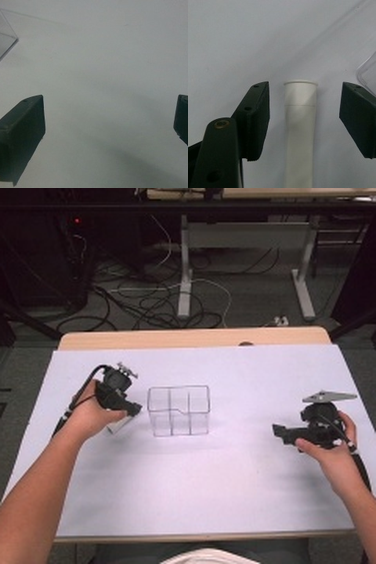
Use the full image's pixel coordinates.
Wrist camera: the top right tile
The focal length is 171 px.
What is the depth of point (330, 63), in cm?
14.8
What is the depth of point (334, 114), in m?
0.140
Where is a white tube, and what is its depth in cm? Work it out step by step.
Position in the image: (299, 129)
Endpoints: (286, 134), (313, 134)
Apparent size = 313 - 286 = 27 px
True size ≈ 1.9 cm
Depth = focal length * true size / apparent size = 171 * 1.9 / 27 = 12.0 cm
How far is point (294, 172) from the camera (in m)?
0.115
